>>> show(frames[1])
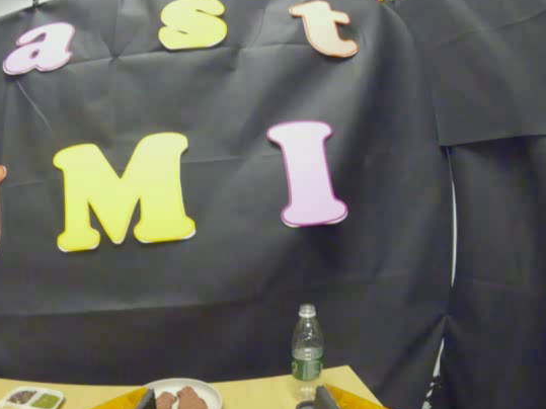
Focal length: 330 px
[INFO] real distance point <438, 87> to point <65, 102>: 112.0 cm
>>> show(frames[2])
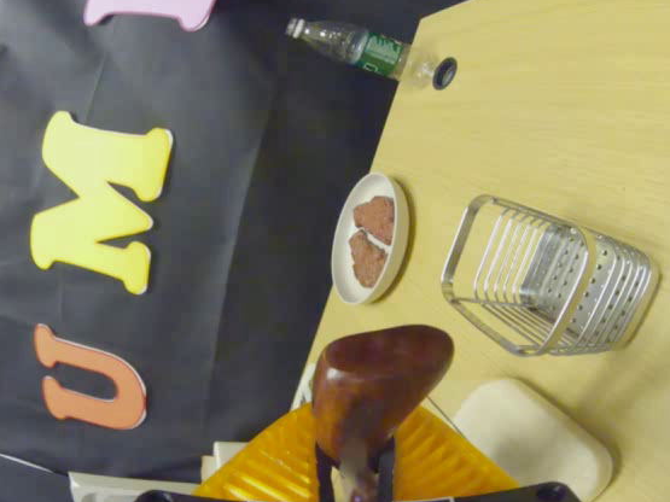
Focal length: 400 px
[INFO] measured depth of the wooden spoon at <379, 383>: 7.5 cm
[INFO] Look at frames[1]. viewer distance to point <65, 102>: 73.4 cm
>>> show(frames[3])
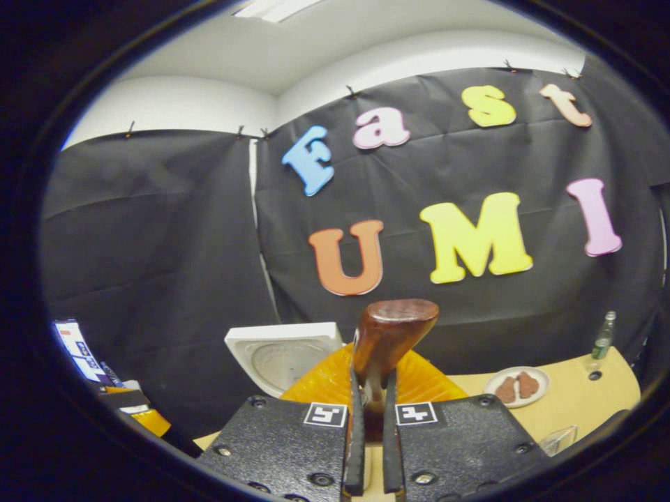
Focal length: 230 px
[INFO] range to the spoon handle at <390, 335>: 7.4 cm
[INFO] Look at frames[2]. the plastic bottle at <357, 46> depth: 44.4 cm
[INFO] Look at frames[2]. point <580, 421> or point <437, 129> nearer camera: point <580, 421>
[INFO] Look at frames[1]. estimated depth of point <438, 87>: 92.1 cm
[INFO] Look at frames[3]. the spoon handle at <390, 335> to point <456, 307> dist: 70.5 cm
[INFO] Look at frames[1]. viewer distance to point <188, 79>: 83.3 cm
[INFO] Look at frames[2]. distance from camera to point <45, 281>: 68.8 cm
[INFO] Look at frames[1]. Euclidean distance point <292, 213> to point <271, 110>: 32.6 cm
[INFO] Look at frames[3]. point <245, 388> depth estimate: 81.4 cm
